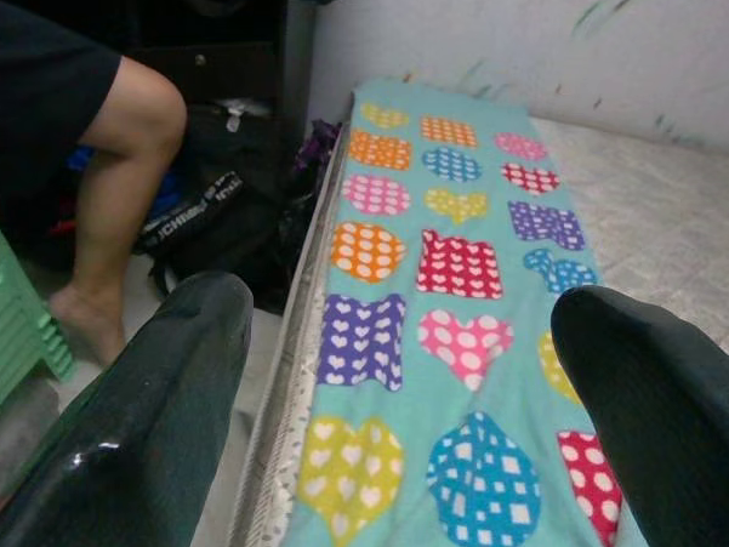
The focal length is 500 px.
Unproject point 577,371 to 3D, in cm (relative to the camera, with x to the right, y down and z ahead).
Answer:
(4.1, 1.9, 9.5)

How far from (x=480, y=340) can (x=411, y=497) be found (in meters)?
0.25

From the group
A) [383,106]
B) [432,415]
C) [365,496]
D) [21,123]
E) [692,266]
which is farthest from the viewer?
[383,106]

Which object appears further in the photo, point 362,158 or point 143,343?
point 362,158

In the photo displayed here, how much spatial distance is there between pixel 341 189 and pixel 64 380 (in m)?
0.66

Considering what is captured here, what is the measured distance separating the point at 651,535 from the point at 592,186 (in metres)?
1.15

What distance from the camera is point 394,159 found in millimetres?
996

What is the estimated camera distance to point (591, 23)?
4.143ft

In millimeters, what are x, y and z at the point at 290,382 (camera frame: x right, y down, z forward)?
(-83, 122, 554)

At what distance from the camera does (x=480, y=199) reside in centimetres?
93.8

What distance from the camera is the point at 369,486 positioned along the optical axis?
463 mm

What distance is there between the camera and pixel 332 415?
510 millimetres

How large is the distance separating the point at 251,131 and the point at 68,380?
641 millimetres

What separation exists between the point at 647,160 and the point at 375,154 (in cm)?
78.3

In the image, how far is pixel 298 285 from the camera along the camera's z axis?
735mm

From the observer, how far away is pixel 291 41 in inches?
40.75

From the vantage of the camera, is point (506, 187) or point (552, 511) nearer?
point (552, 511)

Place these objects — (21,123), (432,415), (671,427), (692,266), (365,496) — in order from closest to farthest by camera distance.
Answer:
(671,427)
(365,496)
(432,415)
(21,123)
(692,266)

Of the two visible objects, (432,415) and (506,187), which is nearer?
(432,415)

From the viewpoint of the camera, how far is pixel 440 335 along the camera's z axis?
640mm

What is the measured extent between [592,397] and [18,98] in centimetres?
79.3

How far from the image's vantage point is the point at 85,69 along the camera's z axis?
69.1cm

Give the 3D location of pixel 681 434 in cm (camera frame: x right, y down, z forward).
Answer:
(4.2, 2.2, 6.5)
